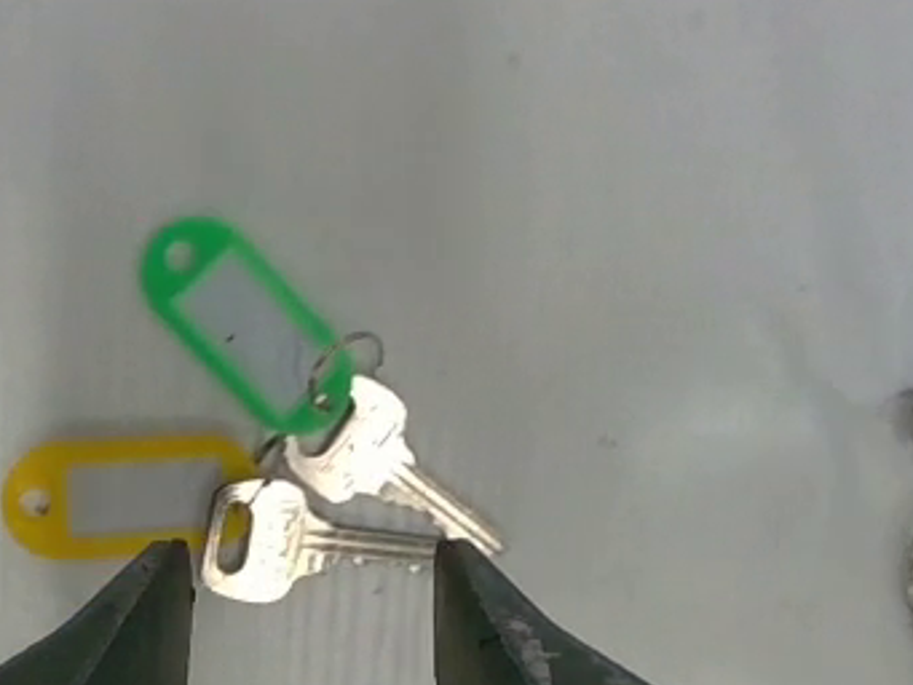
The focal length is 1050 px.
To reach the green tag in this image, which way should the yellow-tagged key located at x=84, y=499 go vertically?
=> up
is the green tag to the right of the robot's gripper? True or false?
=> false
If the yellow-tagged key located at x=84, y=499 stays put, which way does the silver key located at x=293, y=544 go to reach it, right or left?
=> left
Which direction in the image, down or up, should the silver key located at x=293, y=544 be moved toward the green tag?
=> up
